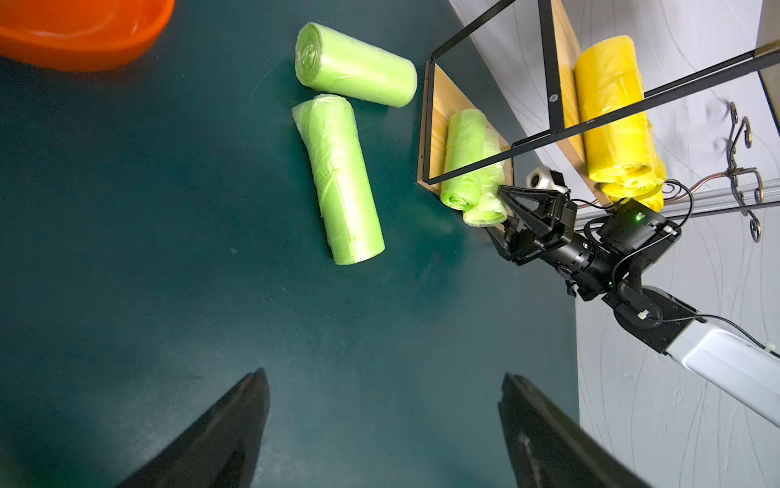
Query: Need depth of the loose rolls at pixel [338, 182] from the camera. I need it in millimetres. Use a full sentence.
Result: The camera's distance to the loose rolls at pixel [338, 182] comes out to 239 mm.
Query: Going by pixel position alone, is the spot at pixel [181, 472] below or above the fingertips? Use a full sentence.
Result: The spot at pixel [181, 472] appears below the fingertips in the photo.
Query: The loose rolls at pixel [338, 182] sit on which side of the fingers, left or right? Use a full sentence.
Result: To line up with the loose rolls at pixel [338, 182], the gripper must shift left.
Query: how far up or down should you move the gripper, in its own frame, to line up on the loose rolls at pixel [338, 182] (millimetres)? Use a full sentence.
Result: To bring the jaws onto the loose rolls at pixel [338, 182] vertically in the wrist view, the gripper should travel 19 mm up.
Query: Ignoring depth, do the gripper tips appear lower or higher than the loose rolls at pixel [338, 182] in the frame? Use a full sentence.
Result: In the frame, the gripper tips appear lower than the loose rolls at pixel [338, 182].
